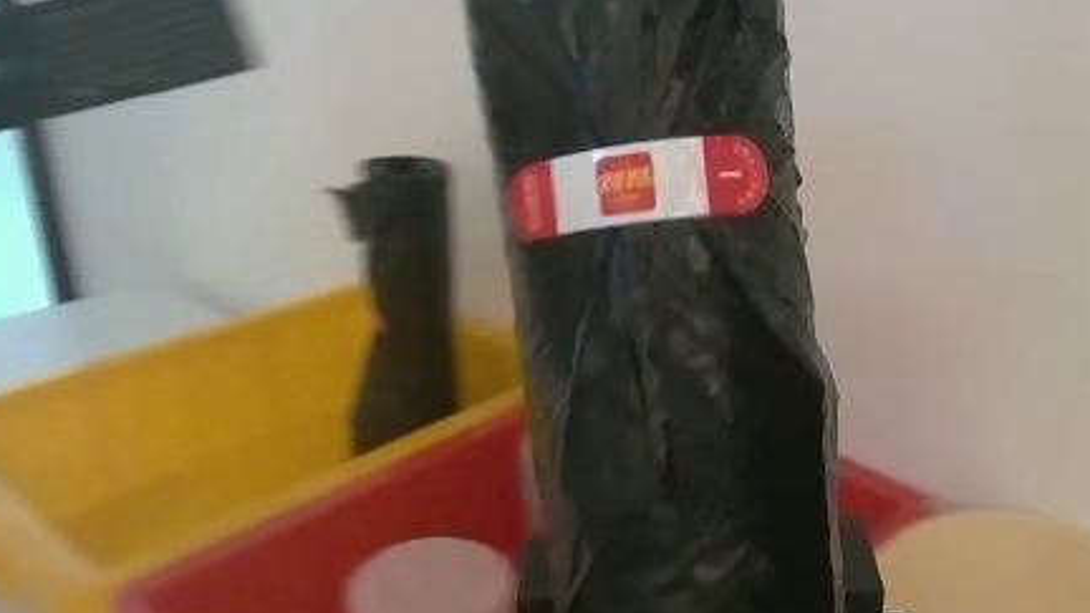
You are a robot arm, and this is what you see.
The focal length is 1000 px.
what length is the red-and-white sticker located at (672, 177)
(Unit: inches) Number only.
1.1
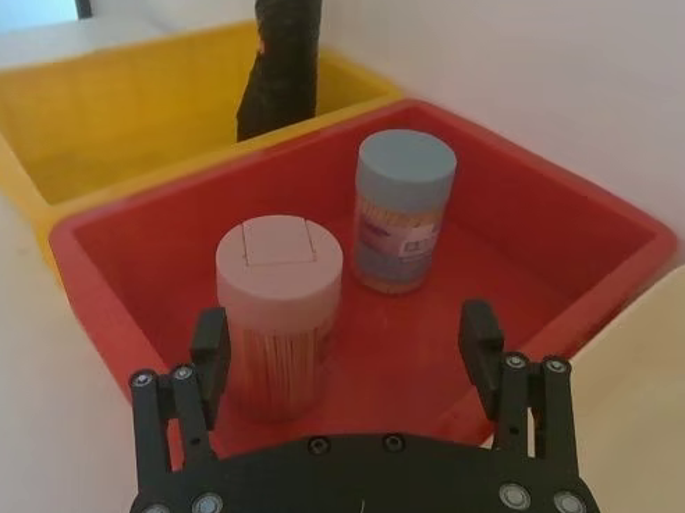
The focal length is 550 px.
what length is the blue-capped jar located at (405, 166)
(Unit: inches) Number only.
3.5
